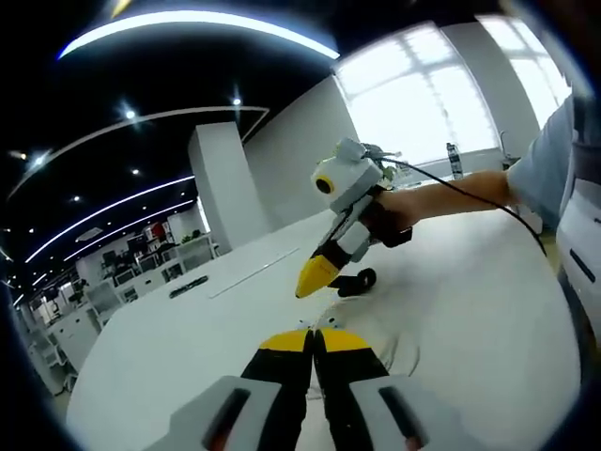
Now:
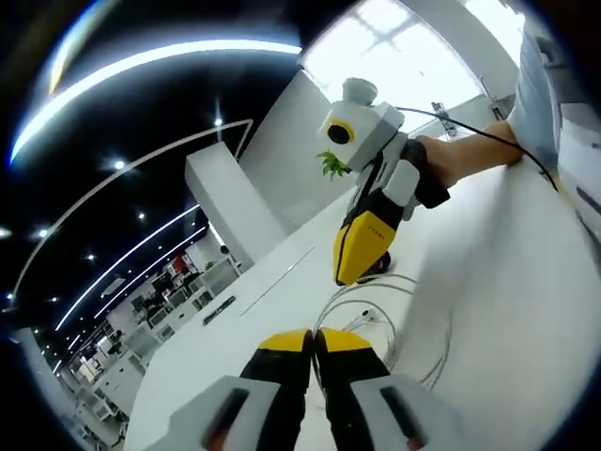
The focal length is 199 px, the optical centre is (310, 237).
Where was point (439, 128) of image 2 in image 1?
[447, 168]
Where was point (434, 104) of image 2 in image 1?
[449, 145]
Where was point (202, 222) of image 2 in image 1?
[191, 194]
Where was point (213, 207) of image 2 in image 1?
[207, 183]
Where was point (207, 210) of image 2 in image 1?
[199, 185]
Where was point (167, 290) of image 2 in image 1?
[140, 253]
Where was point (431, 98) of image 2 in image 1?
[448, 139]
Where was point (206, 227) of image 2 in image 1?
[193, 201]
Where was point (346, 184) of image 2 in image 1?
hidden
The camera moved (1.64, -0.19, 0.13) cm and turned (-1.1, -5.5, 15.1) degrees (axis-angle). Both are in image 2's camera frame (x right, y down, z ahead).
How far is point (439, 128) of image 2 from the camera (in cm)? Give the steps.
Match in image 1: (447, 168)
Lens distortion: too large to triangulate
Depth ≈ 147.8 cm
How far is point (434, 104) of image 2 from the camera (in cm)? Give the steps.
Match in image 1: (449, 145)
Lens distortion: too large to triangulate
Depth ≈ 82.3 cm
